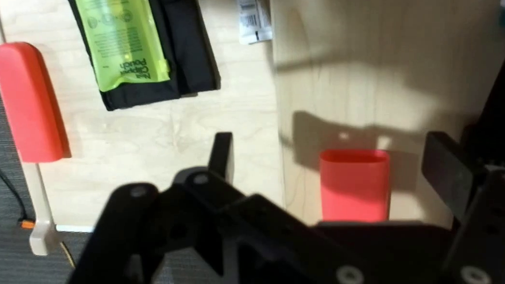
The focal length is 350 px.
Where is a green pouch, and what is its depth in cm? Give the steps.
Position in the image: (111, 0)
Opposite edges: (85, 35), (152, 16)
Apparent size = √((152 - 85)² + (35 - 16)²) = 70 px
Actual size ≈ 5.6 cm
Distance = focal length × actual size / apparent size = 350 × 5.6 / 70 = 28.0 cm
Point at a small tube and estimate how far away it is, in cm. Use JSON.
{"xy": [255, 22], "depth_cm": 27.8}
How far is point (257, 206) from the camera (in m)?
0.09
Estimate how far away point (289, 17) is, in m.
0.21
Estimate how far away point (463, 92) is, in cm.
20.9
